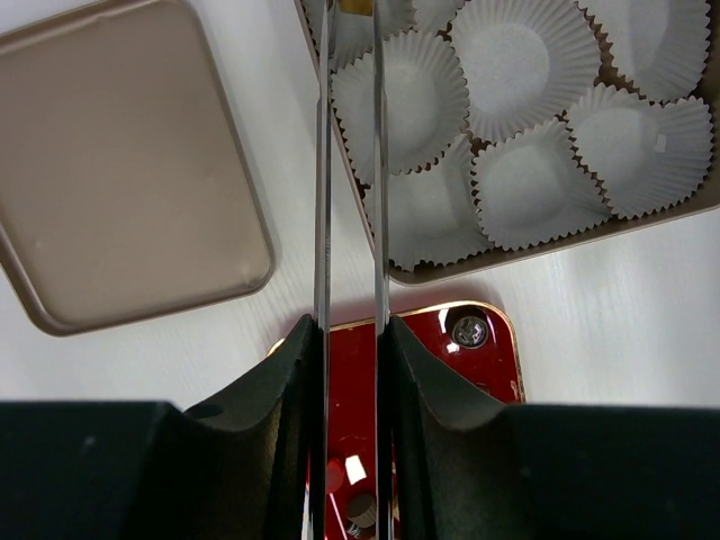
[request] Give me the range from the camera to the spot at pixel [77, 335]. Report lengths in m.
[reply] 0.328
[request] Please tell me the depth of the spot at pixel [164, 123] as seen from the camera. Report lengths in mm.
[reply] 272
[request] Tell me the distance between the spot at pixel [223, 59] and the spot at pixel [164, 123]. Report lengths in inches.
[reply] 2.1
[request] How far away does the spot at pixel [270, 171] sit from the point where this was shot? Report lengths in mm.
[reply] 276
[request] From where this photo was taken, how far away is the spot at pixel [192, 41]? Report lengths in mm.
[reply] 255
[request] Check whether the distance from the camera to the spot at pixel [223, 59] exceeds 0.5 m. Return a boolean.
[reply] False
